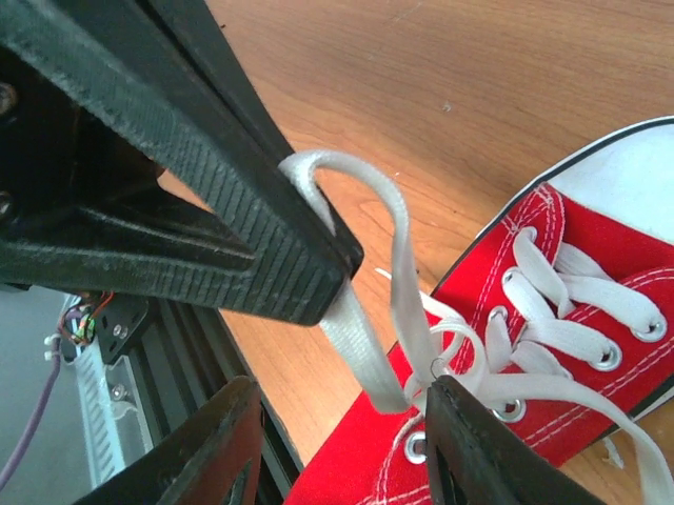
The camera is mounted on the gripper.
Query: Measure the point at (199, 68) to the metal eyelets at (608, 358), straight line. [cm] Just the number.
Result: 13.1
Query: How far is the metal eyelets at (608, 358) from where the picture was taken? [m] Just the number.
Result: 0.120
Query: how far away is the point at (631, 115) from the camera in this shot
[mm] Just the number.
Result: 188
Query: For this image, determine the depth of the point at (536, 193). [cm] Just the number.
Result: 16.4
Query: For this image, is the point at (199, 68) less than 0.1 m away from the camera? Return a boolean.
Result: true
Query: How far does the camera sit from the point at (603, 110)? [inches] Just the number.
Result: 7.7
